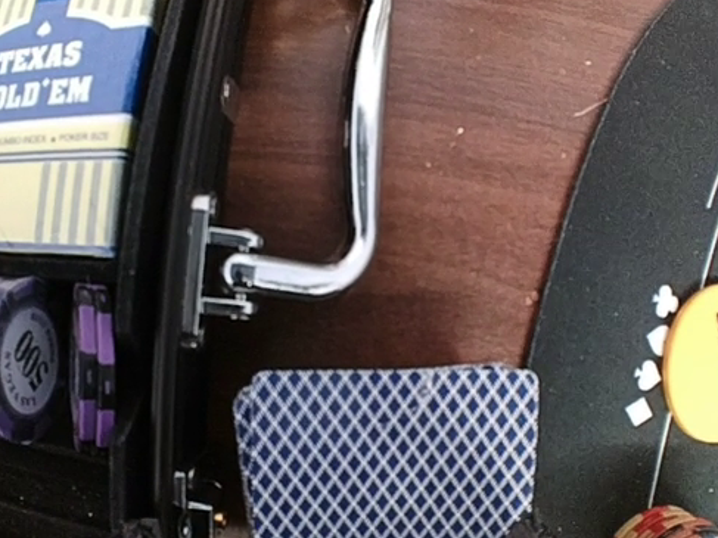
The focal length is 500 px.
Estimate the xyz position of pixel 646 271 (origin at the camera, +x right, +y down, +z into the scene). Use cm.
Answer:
(8.3, 0.0, 12.8)

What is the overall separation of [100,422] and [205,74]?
3.02 inches

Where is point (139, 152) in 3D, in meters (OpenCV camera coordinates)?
(-0.043, -0.024, 0.091)

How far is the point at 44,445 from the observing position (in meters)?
0.099

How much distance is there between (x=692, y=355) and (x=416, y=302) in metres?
0.085

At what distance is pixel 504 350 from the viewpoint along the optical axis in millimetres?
127

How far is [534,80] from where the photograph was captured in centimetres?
13.5

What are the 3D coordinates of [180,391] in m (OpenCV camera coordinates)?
(-0.038, 0.026, 0.098)

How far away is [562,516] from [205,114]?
0.457 feet

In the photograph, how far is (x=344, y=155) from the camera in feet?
0.407

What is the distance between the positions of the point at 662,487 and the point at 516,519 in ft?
0.213

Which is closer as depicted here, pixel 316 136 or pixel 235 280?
pixel 235 280

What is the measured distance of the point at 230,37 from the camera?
0.114 meters

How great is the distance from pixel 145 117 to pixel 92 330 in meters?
0.045

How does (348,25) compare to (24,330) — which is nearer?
(24,330)

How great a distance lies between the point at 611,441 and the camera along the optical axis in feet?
0.404

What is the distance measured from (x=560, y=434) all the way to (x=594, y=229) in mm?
57

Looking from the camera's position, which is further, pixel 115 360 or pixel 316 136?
pixel 316 136

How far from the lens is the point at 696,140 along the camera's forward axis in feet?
0.435

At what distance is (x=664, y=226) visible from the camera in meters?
0.129

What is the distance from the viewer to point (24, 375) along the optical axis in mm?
96
